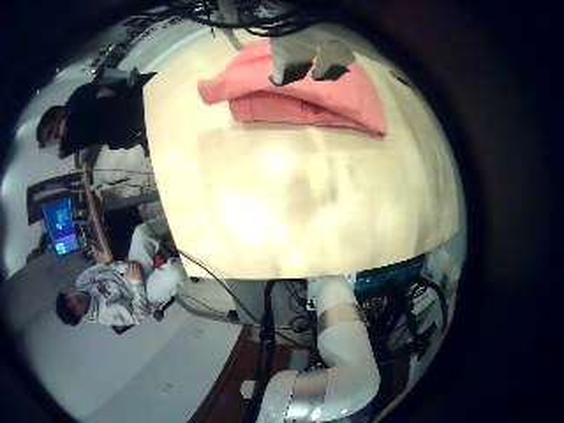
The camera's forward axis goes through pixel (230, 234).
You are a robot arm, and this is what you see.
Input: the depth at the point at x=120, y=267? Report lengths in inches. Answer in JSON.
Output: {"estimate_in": 31}
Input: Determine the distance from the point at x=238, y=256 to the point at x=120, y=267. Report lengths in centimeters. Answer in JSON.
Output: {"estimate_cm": 97}
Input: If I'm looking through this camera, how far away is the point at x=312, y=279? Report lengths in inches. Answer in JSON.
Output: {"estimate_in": 12}
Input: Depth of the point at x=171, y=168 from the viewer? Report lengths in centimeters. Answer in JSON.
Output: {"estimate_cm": 32}
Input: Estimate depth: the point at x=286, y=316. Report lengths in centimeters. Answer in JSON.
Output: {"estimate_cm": 54}
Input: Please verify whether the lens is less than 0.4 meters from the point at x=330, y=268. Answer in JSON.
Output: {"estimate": true}
